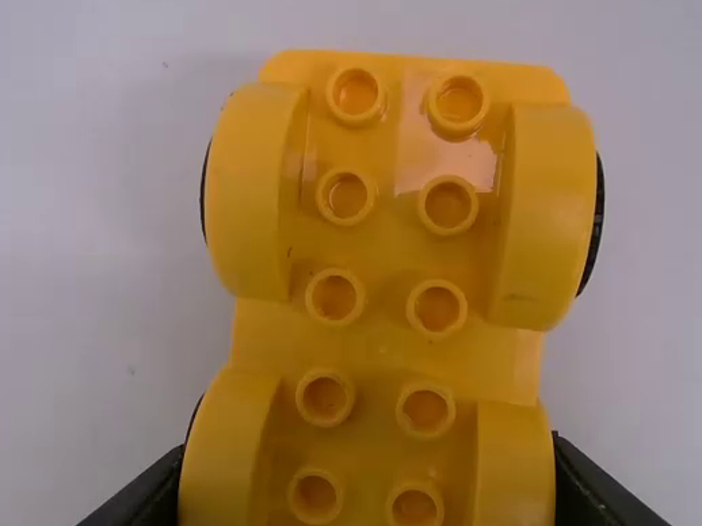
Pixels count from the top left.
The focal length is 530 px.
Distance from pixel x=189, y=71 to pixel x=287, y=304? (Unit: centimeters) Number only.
6.6
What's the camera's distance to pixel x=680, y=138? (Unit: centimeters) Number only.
11.2
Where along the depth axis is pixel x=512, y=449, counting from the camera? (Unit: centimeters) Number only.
7.0
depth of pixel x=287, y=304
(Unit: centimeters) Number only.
8.0
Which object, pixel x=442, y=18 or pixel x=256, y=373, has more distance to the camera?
pixel x=442, y=18
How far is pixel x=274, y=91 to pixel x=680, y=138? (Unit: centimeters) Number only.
8.9
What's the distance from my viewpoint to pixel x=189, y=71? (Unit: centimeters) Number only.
11.8
